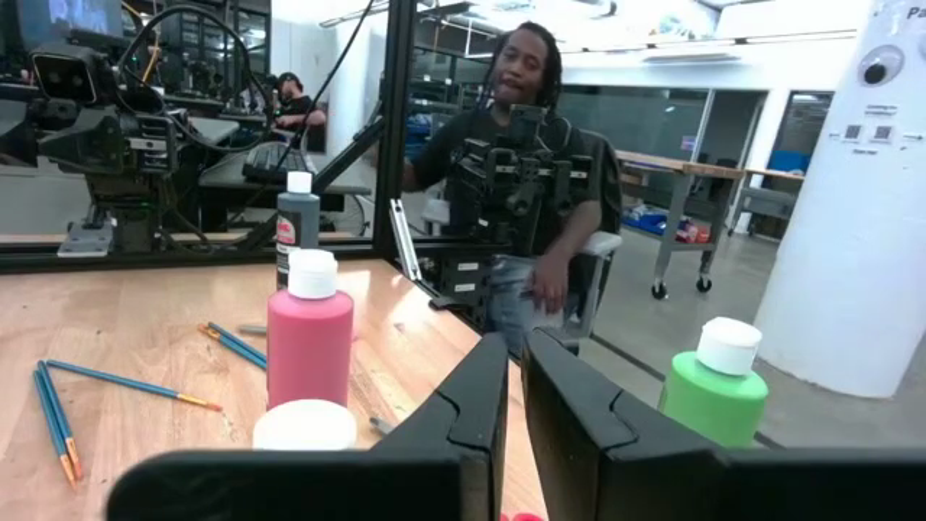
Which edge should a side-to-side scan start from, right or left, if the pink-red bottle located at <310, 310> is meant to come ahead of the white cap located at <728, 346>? left
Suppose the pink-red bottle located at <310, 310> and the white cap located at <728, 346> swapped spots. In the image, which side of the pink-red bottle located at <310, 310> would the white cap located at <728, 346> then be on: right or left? left
